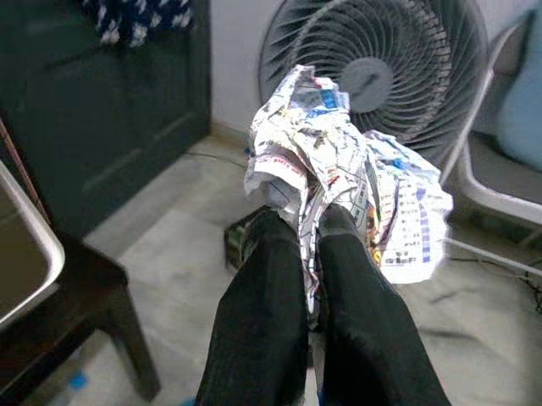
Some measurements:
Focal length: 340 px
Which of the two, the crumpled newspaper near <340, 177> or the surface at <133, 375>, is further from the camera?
the surface at <133, 375>
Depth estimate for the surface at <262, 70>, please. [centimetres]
41 cm
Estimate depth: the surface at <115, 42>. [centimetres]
89 cm
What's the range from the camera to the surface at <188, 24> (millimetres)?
1004 mm
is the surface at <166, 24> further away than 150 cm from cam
no
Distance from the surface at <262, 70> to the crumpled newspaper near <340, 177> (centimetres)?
35 cm
